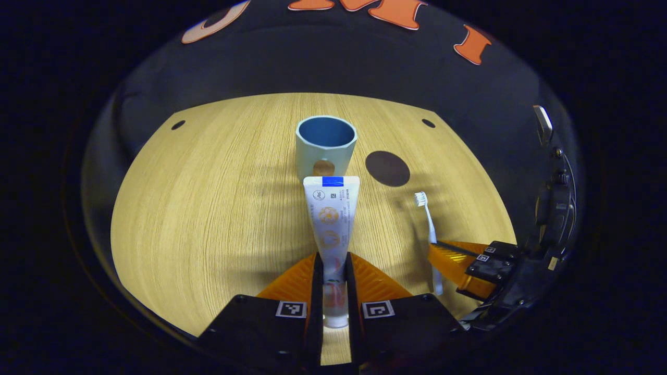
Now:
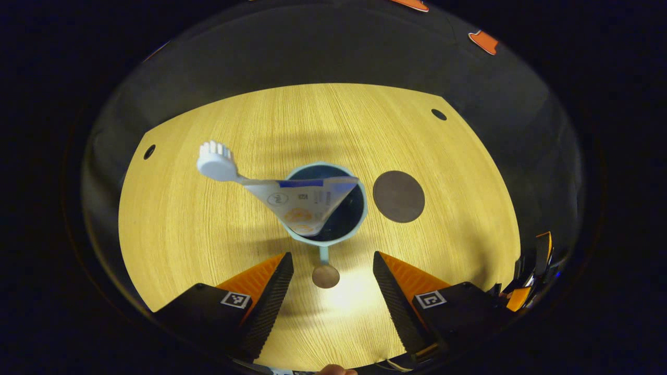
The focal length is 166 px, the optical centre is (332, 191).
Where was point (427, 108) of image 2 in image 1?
[418, 118]
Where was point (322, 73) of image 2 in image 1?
[334, 84]
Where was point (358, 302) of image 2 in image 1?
hidden
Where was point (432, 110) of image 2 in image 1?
[423, 120]
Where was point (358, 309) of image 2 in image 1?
hidden
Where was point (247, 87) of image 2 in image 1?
[274, 88]
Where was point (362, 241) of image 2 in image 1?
hidden
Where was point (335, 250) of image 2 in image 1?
hidden
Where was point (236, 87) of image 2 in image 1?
[265, 86]
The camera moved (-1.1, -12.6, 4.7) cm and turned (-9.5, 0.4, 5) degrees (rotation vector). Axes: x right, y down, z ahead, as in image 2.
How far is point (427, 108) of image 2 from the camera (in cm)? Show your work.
In image 1: (418, 118)
Lens distortion: too large to triangulate
Depth ≈ 41.0 cm
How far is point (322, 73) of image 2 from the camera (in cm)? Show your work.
In image 1: (334, 84)
Lens distortion: too large to triangulate
Depth ≈ 33.0 cm
